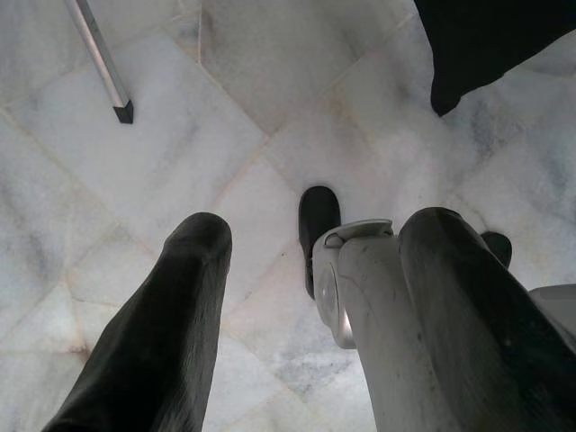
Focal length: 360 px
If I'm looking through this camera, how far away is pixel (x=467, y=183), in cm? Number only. 60.7
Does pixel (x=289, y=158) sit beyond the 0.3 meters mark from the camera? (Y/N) Y
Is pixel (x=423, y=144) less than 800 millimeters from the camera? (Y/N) Y
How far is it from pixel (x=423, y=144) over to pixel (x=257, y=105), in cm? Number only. 28.2
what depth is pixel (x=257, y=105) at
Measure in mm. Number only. 589
